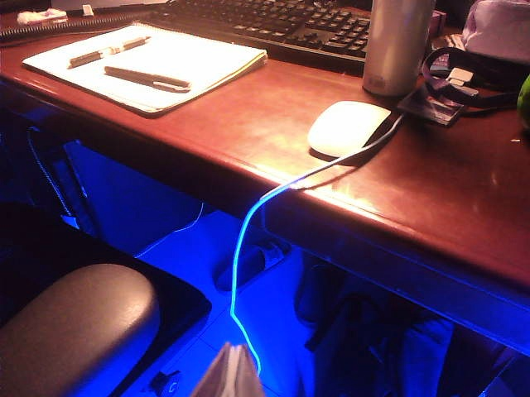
(1) Along the gripper's pointing direction, would the white mouse lie beyond a 480 mm advance?
[a] No
[b] Yes
Solution: a
(2) Sideways, where's the white mouse compared to the fingertips?
[a] right by 81 mm
[b] left by 81 mm
Solution: a
